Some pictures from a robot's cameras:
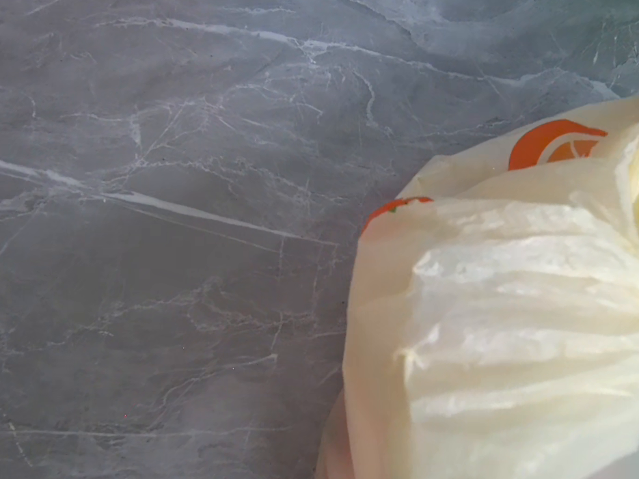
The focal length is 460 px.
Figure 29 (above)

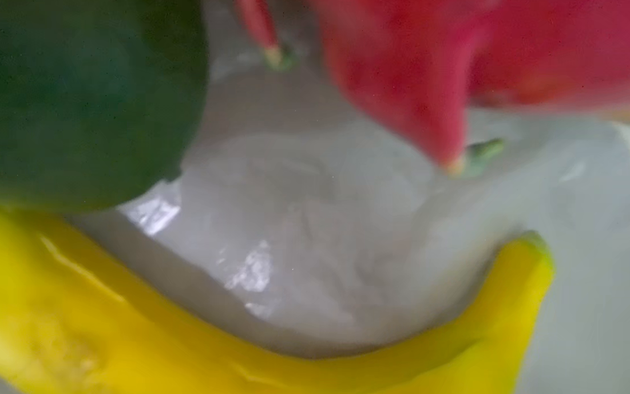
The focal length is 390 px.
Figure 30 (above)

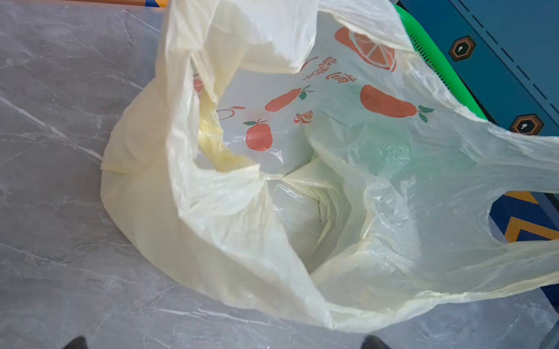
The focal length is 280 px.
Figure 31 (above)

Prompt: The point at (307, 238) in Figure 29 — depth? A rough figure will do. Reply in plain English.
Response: About 28cm.

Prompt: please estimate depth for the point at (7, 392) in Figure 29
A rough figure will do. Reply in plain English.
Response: Its depth is about 26cm.

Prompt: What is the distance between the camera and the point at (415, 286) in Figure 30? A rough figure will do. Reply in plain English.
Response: I'd estimate 12cm.

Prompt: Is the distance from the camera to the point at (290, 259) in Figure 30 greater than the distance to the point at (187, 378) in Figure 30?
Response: yes

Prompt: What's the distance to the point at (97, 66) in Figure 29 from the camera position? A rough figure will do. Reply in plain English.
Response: That's 32cm.

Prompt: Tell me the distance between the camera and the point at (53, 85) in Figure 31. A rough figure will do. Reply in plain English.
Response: It's roughly 30cm from the lens.

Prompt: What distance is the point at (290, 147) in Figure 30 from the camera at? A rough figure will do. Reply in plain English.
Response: Somewhere near 10cm.

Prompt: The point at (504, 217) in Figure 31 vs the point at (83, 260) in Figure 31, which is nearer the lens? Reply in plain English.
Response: The point at (83, 260) in Figure 31.

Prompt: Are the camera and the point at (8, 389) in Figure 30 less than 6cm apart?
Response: no

